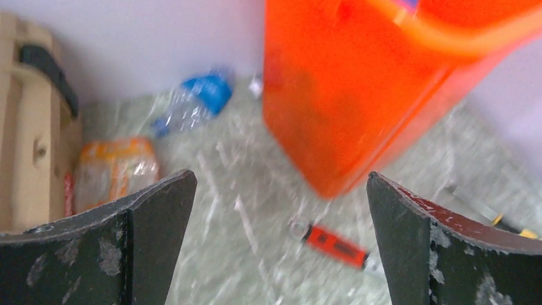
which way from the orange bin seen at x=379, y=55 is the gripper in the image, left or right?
Left.
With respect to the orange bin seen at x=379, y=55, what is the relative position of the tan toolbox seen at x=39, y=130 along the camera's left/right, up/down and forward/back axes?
36.2 cm left, then 6.3 cm down, then 6.9 cm forward.
